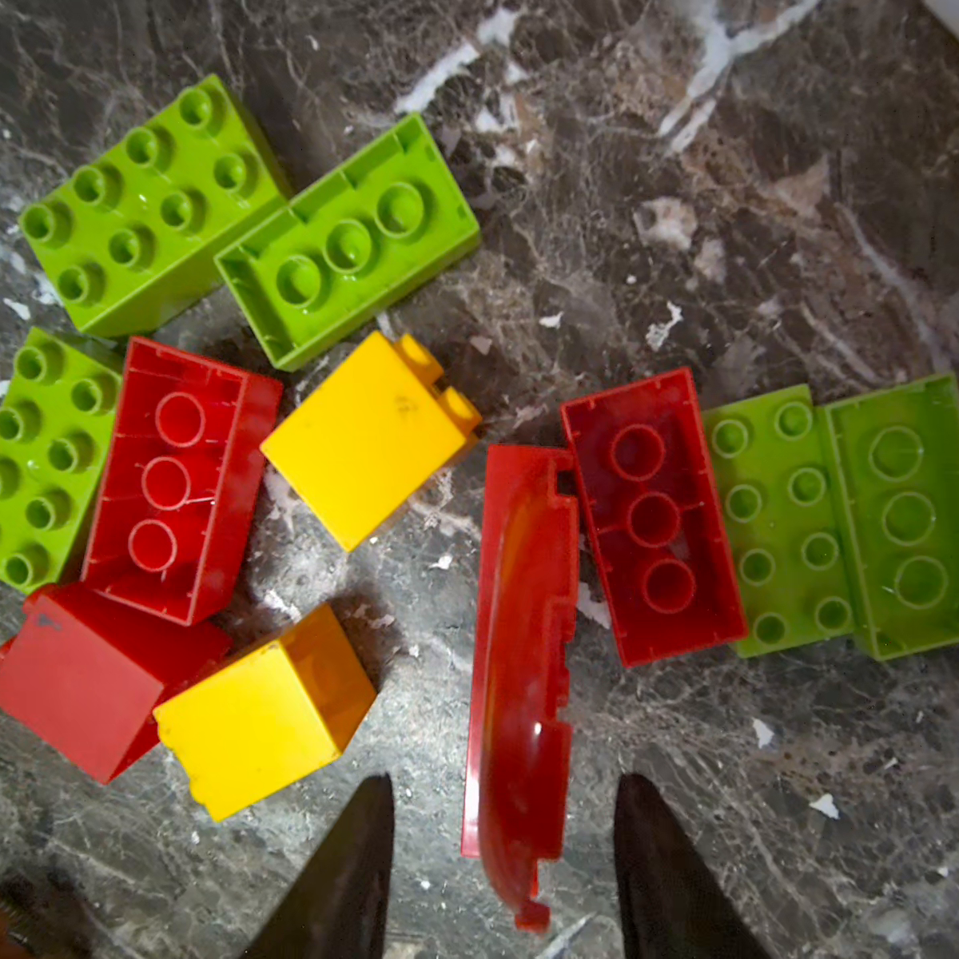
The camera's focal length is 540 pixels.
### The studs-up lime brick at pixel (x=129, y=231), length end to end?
2.5 inches

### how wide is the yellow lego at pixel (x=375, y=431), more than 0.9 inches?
yes

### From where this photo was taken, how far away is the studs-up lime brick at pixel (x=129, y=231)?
5.2 inches

